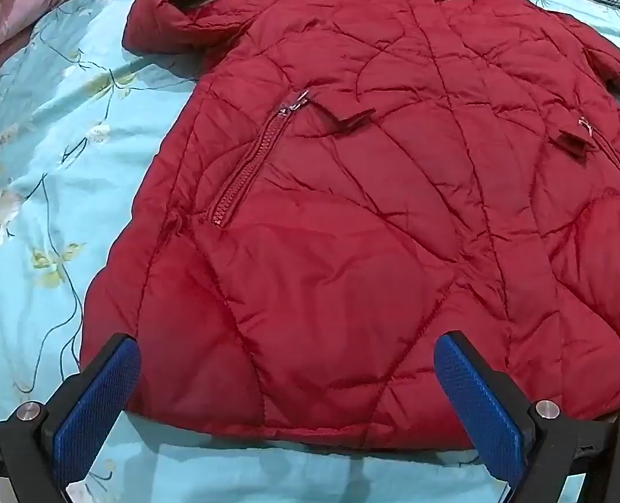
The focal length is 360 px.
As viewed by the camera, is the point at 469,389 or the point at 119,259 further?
the point at 119,259

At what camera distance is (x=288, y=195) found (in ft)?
0.898

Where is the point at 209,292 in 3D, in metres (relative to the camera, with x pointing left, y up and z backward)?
(0.056, -0.024, -0.202)

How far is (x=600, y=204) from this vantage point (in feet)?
0.867

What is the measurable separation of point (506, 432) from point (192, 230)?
0.208m

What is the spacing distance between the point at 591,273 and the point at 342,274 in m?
0.207

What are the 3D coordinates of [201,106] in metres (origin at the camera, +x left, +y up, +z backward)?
(0.098, 0.132, -0.310)

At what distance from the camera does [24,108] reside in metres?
0.420

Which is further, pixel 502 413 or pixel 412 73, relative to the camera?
pixel 412 73

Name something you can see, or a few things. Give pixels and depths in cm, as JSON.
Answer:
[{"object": "red quilted puffer jacket", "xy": [386, 206], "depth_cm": 27.4}, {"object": "light blue floral sheet", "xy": [10, 160], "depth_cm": 37.1}]

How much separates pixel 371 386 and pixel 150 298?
132 mm

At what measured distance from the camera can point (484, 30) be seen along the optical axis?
0.393 meters

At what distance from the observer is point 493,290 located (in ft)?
0.788

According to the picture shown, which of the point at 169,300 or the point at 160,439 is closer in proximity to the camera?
the point at 169,300

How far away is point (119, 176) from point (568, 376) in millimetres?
441

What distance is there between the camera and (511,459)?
0.255ft

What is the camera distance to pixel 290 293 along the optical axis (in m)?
0.213

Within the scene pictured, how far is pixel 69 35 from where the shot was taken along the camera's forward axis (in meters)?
0.505
